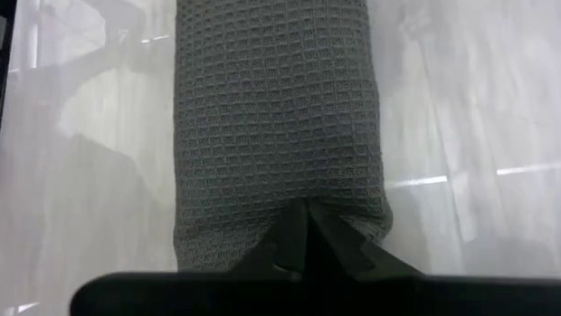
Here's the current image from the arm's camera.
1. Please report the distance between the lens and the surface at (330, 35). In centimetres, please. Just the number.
11.8
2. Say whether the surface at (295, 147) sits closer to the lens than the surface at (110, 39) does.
yes
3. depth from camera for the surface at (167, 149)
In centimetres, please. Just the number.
15.3
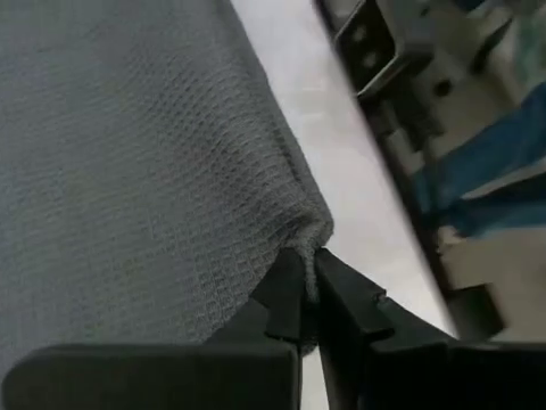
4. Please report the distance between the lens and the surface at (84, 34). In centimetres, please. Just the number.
18.2
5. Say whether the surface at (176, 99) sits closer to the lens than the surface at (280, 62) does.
yes
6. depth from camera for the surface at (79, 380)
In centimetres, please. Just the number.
3.5
